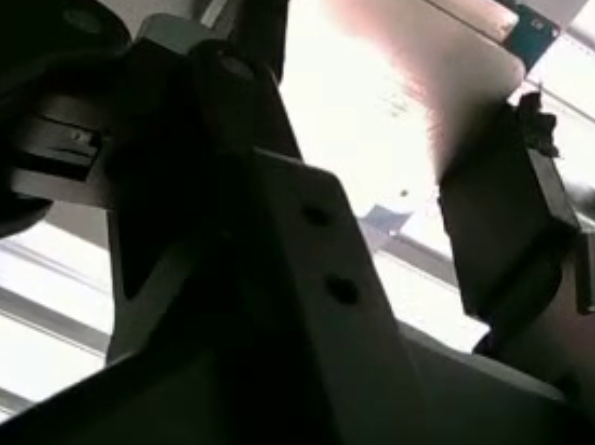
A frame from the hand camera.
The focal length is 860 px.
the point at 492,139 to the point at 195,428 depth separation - 7.7 cm
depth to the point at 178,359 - 7.7 cm
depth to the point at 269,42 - 12.1 cm
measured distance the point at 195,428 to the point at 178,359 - 0.8 cm
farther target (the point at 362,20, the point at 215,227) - the point at 362,20
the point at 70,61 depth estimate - 10.0 cm
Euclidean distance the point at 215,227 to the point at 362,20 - 6.3 cm
